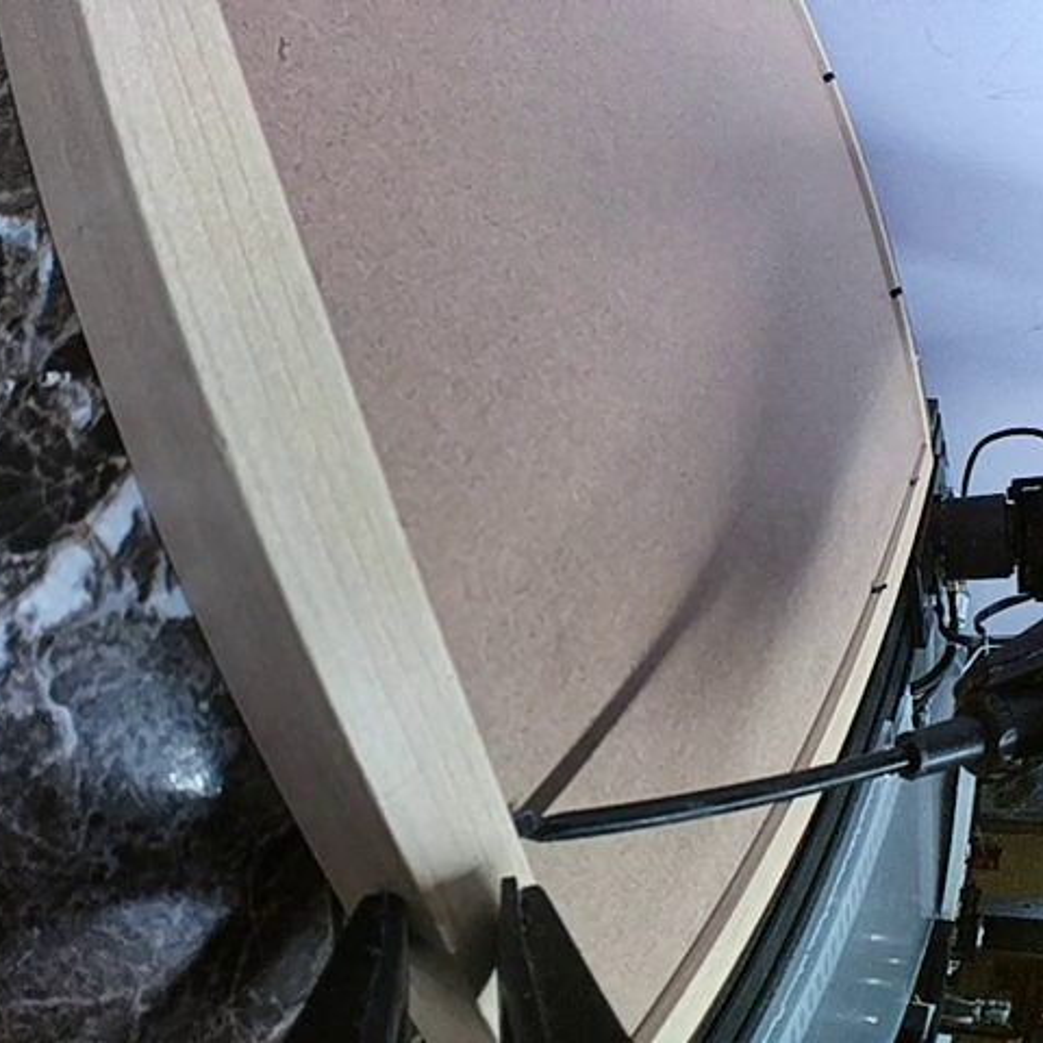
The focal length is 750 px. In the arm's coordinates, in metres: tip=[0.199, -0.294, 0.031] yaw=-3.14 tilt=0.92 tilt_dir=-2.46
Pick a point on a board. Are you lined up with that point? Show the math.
Board: pixel (494, 324)
Where the gripper would land if lowered vertically: (452, 918)
Error right in the picture ~ 0.020 m
Error up in the picture ~ 0.090 m
Picture right, in the arm's axes = (cos(yaw), sin(yaw)) = (cos(-3.14), sin(-3.14)) = (-1.000, -0.002)
Picture up, in the arm's axes = (-sin(yaw), cos(yaw)) = (0.002, -1.000)
Move = error right * picture right + error up * picture up = 0.020 * (-1.000, -0.002) + 0.090 * (0.002, -1.000) = (-0.020, -0.090) m
New position = tip + move = (0.199, -0.294) + (-0.020, -0.090) = (0.179, -0.384) m
Distance to move = sqrt((-0.020)**2 + (-0.090)**2) = 0.092 m
Lined up (within 0.02 m)? 0.092 >= 0.02, so no
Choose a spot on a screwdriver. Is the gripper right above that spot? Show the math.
Screwdriver: pixel (1011, 722)
Where the gripper would land if lowered vertically: (452, 918)
Error right in the picture ~ 0.080 m
Error up in the picture ~ 0.017 m
Picture right, in the arm's axes = (cos(yaw), sin(yaw)) = (cos(-3.14), sin(-3.14)) = (-1.000, -0.002)
Picture up, in the arm's axes = (-sin(yaw), cos(yaw)) = (0.002, -1.000)
Move = error right * picture right + error up * picture up = 0.080 * (-1.000, -0.002) + 0.017 * (0.002, -1.000) = (-0.080, -0.017) m
New position = tip + move = (0.199, -0.294) + (-0.080, -0.017) = (0.119, -0.311) m
Distance to move = sqrt((-0.080)**2 + (-0.017)**2) = 0.082 m
Lined up (within 0.02 m)? 0.082 >= 0.02, so no
